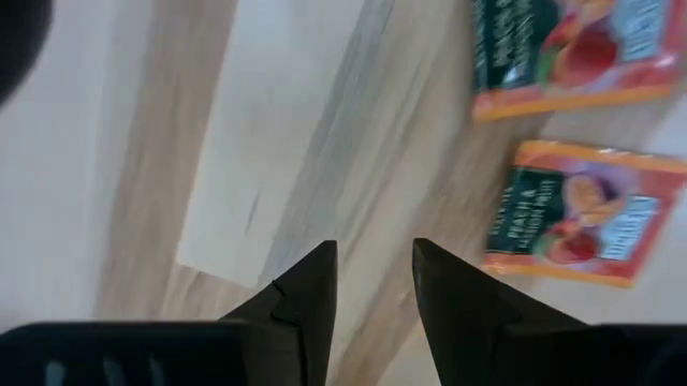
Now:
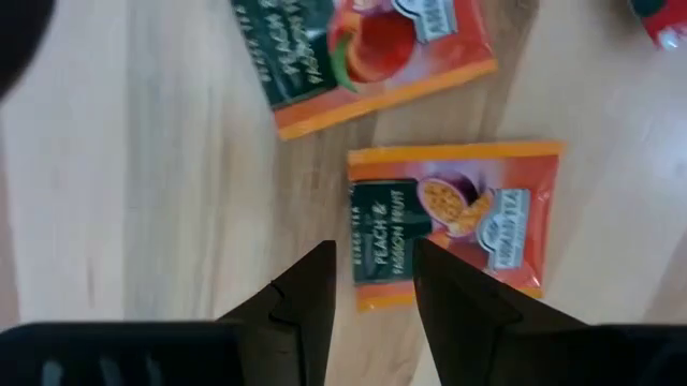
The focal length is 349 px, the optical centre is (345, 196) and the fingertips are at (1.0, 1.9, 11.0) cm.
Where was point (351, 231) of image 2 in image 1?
[497, 207]
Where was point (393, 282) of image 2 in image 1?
[518, 254]
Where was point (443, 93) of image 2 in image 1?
[614, 106]
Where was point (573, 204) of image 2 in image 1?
out of view
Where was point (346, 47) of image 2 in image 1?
[556, 52]
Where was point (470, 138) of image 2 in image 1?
[623, 148]
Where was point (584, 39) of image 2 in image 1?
out of view
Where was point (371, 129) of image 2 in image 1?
[544, 125]
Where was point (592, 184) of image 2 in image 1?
out of view
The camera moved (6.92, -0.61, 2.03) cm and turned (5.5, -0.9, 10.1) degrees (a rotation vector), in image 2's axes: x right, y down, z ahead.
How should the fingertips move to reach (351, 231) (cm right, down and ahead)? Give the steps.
Match in image 1: (497, 207)
Lens distortion: small
Without the rotation = (497, 207) rotated by (-5.5, 0.9, -10.1) degrees = (507, 213)
Parallax in x = 507 - 351 = 156 px
Pixels from centre = 507 - 345 = 162 px
Depth = (focal length * move right - pixels from centre * move ahead) / parallax = (349 * 6.92 - 162 * 2.03) / 156 = (2415.08 - 328.86) / 156 = 2086.22 / 156 = 13.4 cm
Right of the camera = (x - centre x) * depth / focal length = (351 - 345) * 13.4 / 349 = 0.2 cm
Down from the camera = (y - centre y) * depth / focal length = (231 - 196) * 13.4 / 349 = 1.3 cm
Offset = (right, down, depth) - fingertips = (0.2, 1.3, 13.4) - (1.0, 1.9, 11.0) = (-0.8, -0.6, 2.4) cm
Would closing now pinch that exact spot? no
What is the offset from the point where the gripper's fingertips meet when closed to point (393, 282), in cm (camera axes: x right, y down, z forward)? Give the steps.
Match in image 1: (518, 254)
Lens distortion: small
Without the rotation = (518, 254) rotated by (-5.5, 0.9, -10.1) degrees = (539, 257)
Parallax in x = 539 - 393 = 146 px
Pixels from centre = 539 - 345 = 194 px
Depth = (focal length * move right - pixels from centre * move ahead) / parallax = (349 * 6.92 - 194 * 2.03) / 146 = (2415.08 - 393.82) / 146 = 2021.26 / 146 = 13.8 cm
Right of the camera = (x - centre x) * depth / focal length = (393 - 345) * 13.8 / 349 = 1.9 cm
Down from the camera = (y - centre y) * depth / focal length = (282 - 196) * 13.8 / 349 = 3.4 cm
Offset = (right, down, depth) - fingertips = (1.9, 3.4, 13.8) - (1.0, 1.9, 11.0) = (0.9, 1.5, 2.8) cm
Would closing now pinch that exact spot? no
